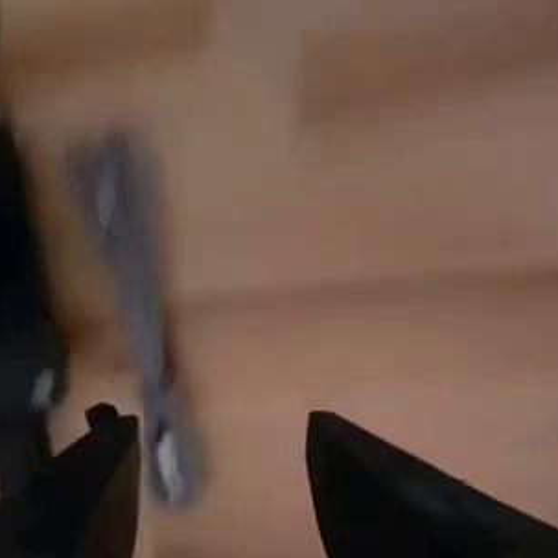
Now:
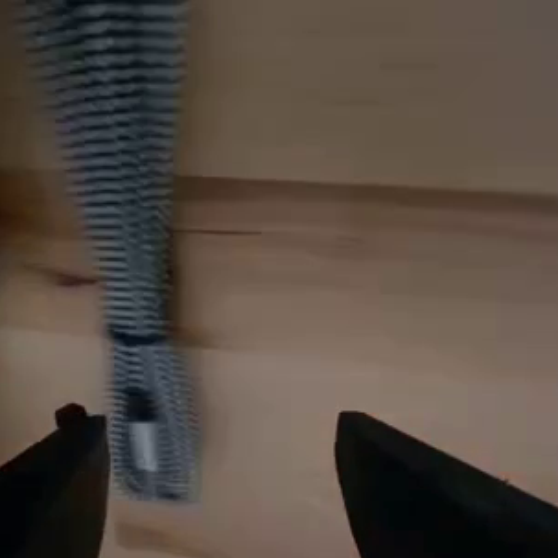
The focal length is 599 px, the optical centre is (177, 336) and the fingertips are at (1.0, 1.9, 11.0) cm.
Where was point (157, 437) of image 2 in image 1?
[173, 450]
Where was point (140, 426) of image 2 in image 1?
[162, 445]
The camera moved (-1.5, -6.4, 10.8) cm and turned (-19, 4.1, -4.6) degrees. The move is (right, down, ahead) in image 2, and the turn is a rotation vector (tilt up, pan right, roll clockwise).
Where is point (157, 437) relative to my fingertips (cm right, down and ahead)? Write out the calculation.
In image 1: (173, 450)
Lens distortion: small
Without the rotation = (173, 450) rotated by (19, -4.1, 4.6) degrees = (129, 247)
Disparity in y = 247 - 437 = -190 px
Pixels from centre = 247 - 336 = -89 px
Depth = (focal length * move down - pixels from centre * move ahead) / disparity = (599 * (-6.4) - (-89) * 10.8) / (-190) = (-3833.6 - (-961.2)) / (-190) = -2872.4 / (-190) = 15.1 cm
Right of the camera = (x - centre x) * depth / focal length = (157 - 177) * 15.1 / 599 = -0.5 cm
Down from the camera = (y - centre y) * depth / focal length = (437 - 336) * 15.1 / 599 = 2.5 cm
Offset = (right, down, depth) - fingertips = (-0.5, 2.5, 15.1) - (1.0, 1.9, 11.0) = (-1.5, 0.6, 4.1) cm
Is that point where the fingertips would close? no
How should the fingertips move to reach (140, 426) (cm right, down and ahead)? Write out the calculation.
In image 1: (162, 445)
Lens distortion: small
Without the rotation = (162, 445) rotated by (19, -4.1, 4.6) degrees = (118, 241)
Disparity in y = 241 - 426 = -185 px
Pixels from centre = 241 - 336 = -95 px
Depth = (focal length * move down - pixels from centre * move ahead) / disparity = (599 * (-6.4) - (-95) * 10.8) / (-185) = (-3833.6 - (-1026)) / (-185) = -2807.6 / (-185) = 15.2 cm
Right of the camera = (x - centre x) * depth / focal length = (140 - 177) * 15.2 / 599 = -0.9 cm
Down from the camera = (y - centre y) * depth / focal length = (426 - 336) * 15.2 / 599 = 2.3 cm
Offset = (right, down, depth) - fingertips = (-0.9, 2.3, 15.2) - (1.0, 1.9, 11.0) = (-1.9, 0.4, 4.2) cm
Is that point where the fingertips would close? no
